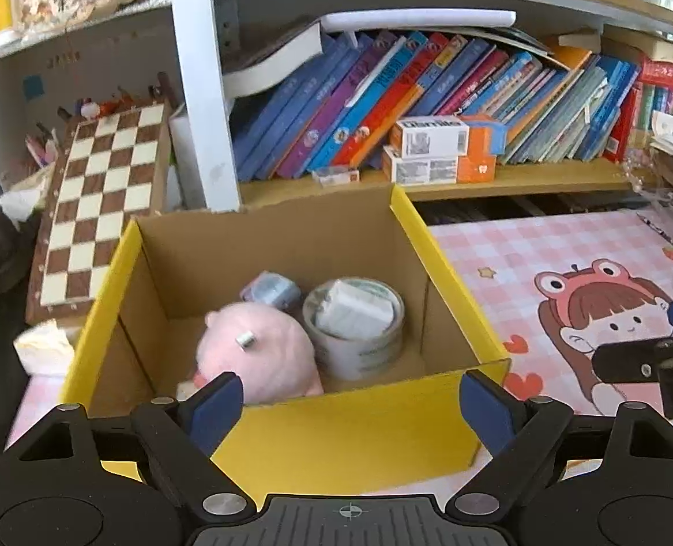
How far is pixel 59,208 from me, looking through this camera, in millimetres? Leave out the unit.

411

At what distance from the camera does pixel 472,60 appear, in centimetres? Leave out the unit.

50.1

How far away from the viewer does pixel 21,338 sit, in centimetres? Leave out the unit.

33.3

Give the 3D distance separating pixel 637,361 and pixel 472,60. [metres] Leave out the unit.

0.493

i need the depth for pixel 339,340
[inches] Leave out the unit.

12.5

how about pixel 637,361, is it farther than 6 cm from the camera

yes

